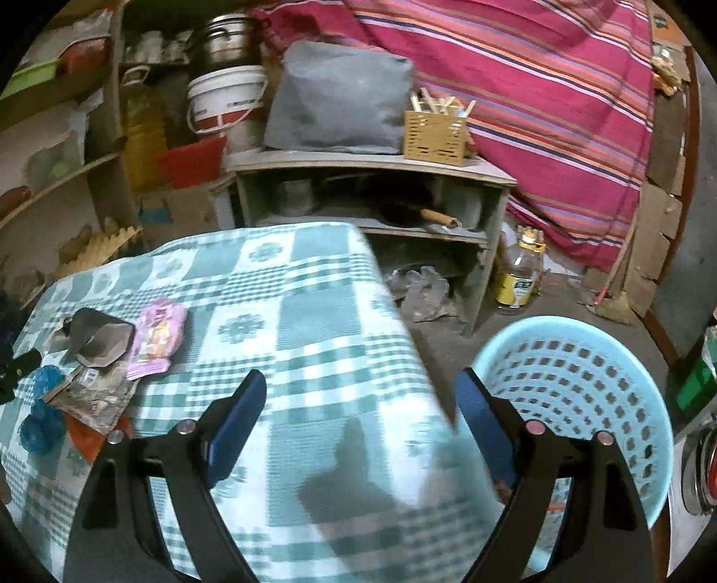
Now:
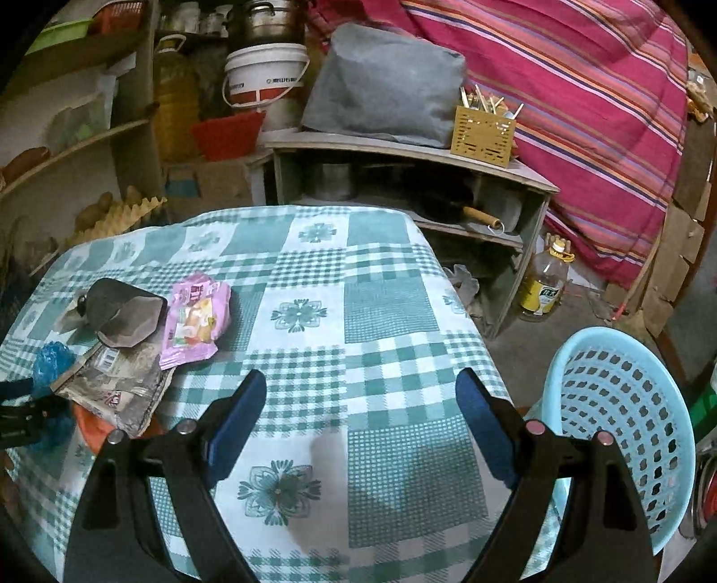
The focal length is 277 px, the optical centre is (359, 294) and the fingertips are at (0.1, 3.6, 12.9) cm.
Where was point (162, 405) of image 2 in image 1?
[129, 409]
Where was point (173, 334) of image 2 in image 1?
[138, 351]
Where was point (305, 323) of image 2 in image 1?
[245, 335]
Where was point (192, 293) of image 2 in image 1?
[156, 316]
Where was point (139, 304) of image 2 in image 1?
[112, 330]
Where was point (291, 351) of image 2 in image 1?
[231, 360]
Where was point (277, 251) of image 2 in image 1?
[229, 272]
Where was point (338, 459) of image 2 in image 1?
[262, 448]
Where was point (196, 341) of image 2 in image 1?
[155, 357]
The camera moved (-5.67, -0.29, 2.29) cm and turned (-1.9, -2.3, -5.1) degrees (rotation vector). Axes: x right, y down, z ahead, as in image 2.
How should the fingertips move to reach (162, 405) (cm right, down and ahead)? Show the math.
In image 1: (129, 409)
Lens distortion: too large to triangulate
Depth by eye ≈ 15.5 cm
Right of the camera ≈ -14.7 cm
Down from the camera ≈ 8.3 cm
Offset = (right, down, depth) − fingertips = (-14.7, 8.3, 15.5) − (0.1, 3.6, 12.9) = (-14.8, 4.7, 2.6) cm
Between the fingers? no
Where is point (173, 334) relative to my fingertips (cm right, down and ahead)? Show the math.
In image 1: (138, 351)
Lens distortion: too large to triangulate
Depth by eye ≈ 19.2 cm
Right of the camera ≈ -15.6 cm
Down from the camera ≈ 3.4 cm
Offset = (right, down, depth) − fingertips = (-15.6, 3.4, 19.2) − (0.1, 3.6, 12.9) = (-15.7, -0.2, 6.3) cm
Between the fingers? no
